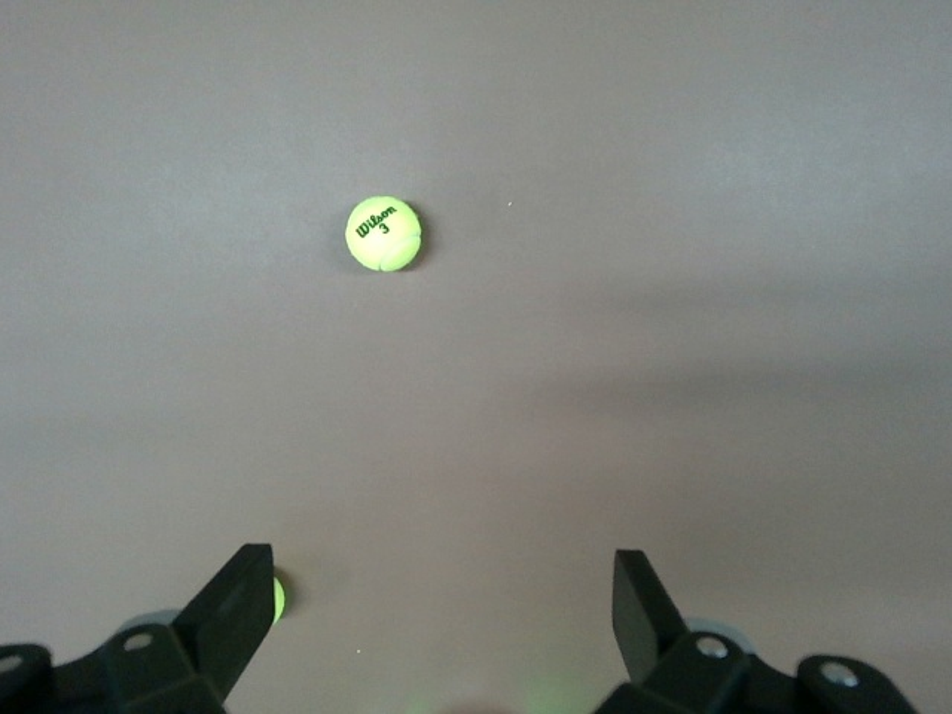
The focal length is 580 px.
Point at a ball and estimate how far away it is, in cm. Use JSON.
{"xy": [386, 235], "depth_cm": 51.8}
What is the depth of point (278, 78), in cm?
53.8
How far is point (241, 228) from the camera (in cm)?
56.9
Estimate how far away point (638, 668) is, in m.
0.127
